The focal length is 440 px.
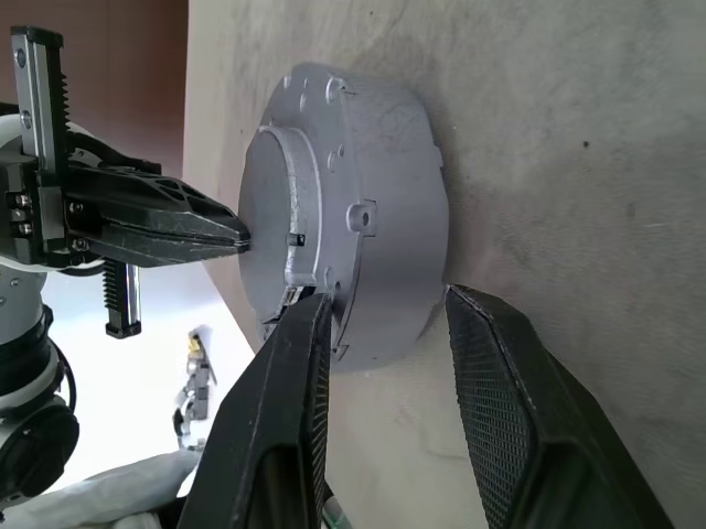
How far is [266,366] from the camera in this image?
0.068 m

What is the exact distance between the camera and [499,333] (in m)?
0.072

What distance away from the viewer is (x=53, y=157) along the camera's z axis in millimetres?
144

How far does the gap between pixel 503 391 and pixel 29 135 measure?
164mm

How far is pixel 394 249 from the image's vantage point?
0.099m

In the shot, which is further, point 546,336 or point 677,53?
point 546,336

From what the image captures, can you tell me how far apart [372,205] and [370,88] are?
31 millimetres

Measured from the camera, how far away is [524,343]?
0.231 ft

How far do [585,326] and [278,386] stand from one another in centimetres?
5.9

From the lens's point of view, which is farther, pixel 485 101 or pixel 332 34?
pixel 332 34

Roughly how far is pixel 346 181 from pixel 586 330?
2.22 inches

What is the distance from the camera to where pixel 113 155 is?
0.178 meters

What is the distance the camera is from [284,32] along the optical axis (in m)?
0.211

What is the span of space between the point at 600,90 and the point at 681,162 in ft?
0.064

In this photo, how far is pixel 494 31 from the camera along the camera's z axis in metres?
0.097

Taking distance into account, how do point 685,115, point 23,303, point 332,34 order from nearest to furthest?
point 685,115 < point 332,34 < point 23,303

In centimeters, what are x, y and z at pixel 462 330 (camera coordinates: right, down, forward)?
(2.3, 1.3, 8.6)

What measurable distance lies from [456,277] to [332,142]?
0.047 metres

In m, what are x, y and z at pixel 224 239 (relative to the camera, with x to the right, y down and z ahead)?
(-0.038, -0.008, 0.135)

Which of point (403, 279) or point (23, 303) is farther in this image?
point (23, 303)

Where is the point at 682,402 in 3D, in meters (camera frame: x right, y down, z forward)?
(0.055, 0.023, 0.070)

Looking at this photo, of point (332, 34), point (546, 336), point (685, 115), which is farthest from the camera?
point (332, 34)

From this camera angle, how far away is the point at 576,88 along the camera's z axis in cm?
8.1
